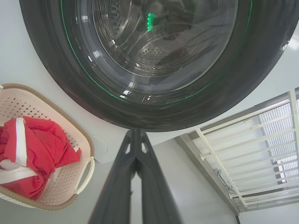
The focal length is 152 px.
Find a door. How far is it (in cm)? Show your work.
Position in the image: (247, 80)
Edge pixels: (44, 66), (274, 66)
Size in the image = 274 − 44 = 230 px
True size ≈ 49.1 cm
Distance from the camera = focal length × true size ÷ size in the image = 152 × 49.1 ÷ 230 = 32.4 cm
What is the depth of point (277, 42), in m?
0.263
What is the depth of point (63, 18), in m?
0.313
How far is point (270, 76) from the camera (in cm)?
32.3
